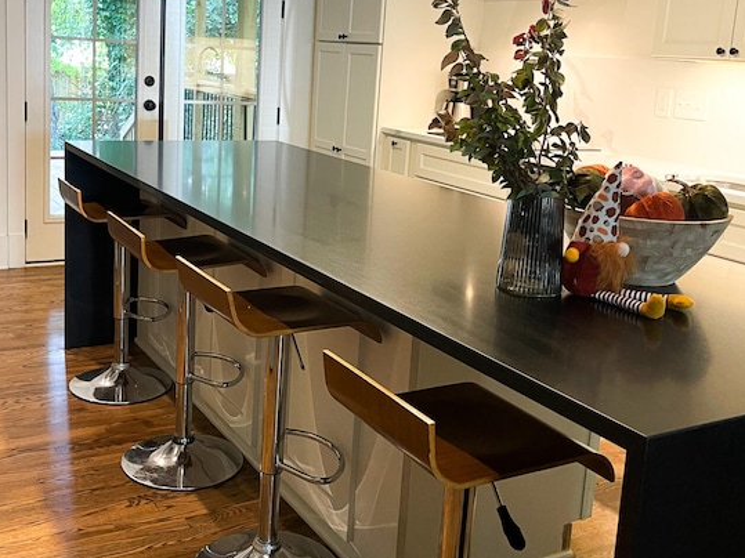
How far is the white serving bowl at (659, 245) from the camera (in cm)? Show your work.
Endpoints: (565, 215), (731, 223)
Actual size ≈ 30.1 cm
Size in pixels = √((731 − 565)² + (223 − 215)²) = 166 px
Focal length ≈ 900 px
Depth = focal length × actual size ÷ size in pixels = 900 × 30.1 ÷ 166 = 163.2 cm
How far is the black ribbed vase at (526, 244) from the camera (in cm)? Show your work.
Endpoints: (535, 189), (527, 299)
Actual size ≈ 20.0 cm
Size in pixels = √((535 − 527)² + (299 − 189)²) = 110 px
Depth = focal length × actual size ÷ size in pixels = 900 × 20.0 ÷ 110 = 163.6 cm
